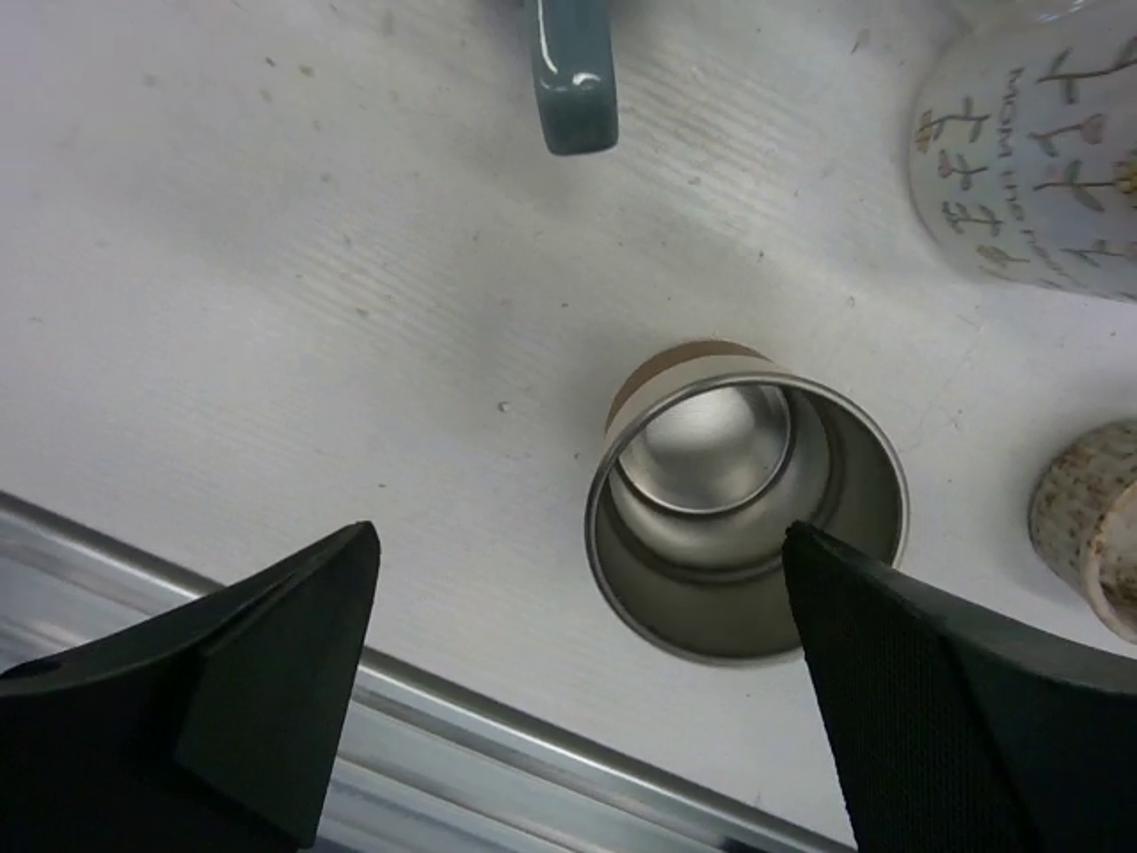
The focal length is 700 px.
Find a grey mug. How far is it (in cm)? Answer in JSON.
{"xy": [571, 39], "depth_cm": 12.2}
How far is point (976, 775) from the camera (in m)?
0.076
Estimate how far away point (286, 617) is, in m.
0.103
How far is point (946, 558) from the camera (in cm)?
25.9
